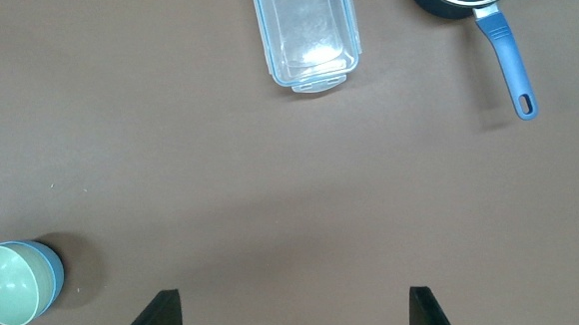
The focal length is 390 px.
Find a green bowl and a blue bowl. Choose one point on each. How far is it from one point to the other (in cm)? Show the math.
Green bowl: at (17, 285), depth ~ 58.4 cm
Blue bowl: at (57, 272), depth ~ 62.1 cm
Gap across the image ~ 3.6 cm
Depth gap = 62.1 - 58.4 = 3.7 cm
Straight-line distance = sqrt(gap across the image**2 + depth gap**2) = sqrt(3.6**2 + 3.7**2) = 5.2 cm
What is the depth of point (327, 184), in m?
0.648
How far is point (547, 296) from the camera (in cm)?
64.8
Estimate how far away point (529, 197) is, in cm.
63.9
